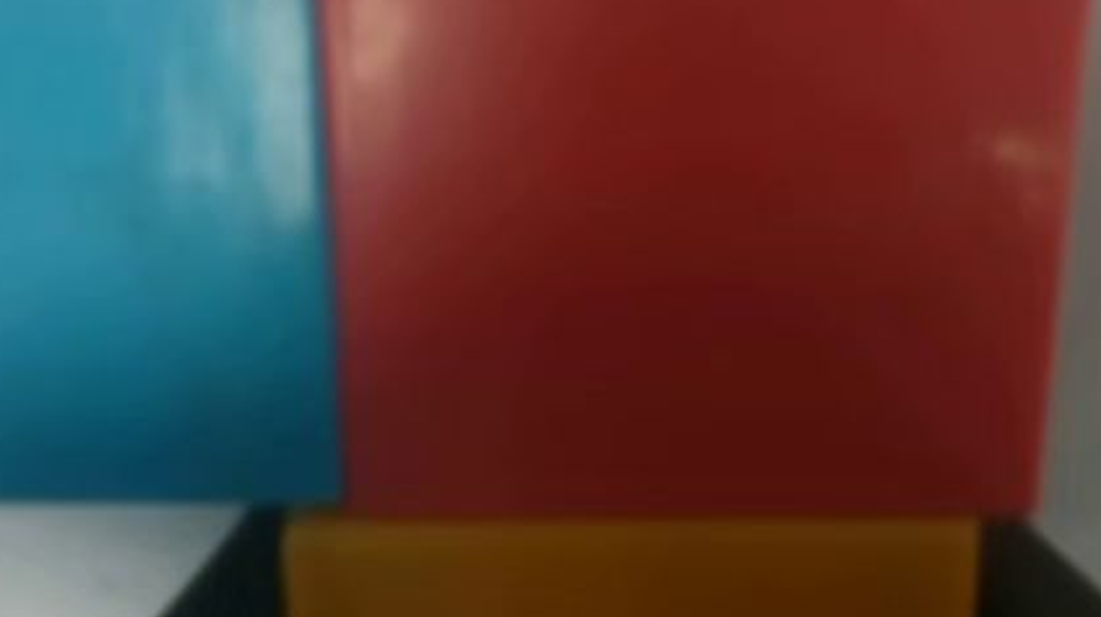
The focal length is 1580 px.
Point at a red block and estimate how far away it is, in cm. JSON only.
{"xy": [704, 45], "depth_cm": 8.6}
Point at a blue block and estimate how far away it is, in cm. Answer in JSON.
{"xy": [19, 227], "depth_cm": 9.1}
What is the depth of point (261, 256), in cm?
9.2
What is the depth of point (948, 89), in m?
0.087
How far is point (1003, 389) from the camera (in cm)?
9.3
